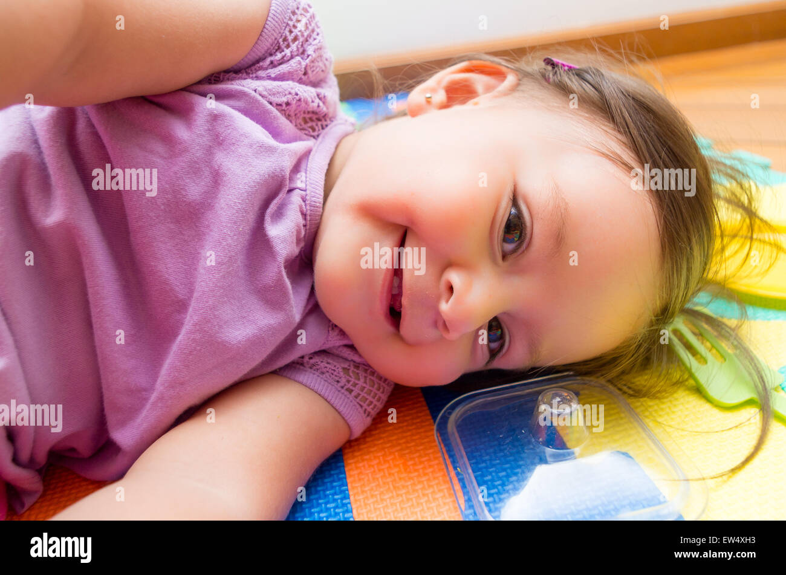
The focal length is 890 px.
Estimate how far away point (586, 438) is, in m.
0.39
